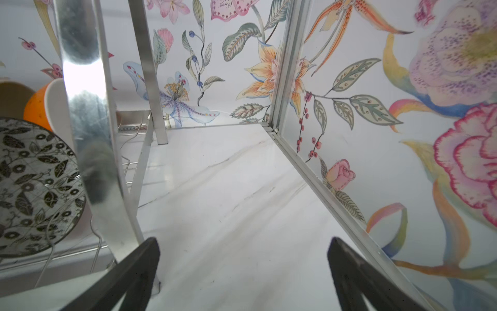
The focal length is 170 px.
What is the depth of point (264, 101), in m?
0.524
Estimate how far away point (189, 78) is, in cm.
44.3
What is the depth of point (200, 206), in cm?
26.0
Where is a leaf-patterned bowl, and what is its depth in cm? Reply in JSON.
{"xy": [42, 192], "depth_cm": 19.8}
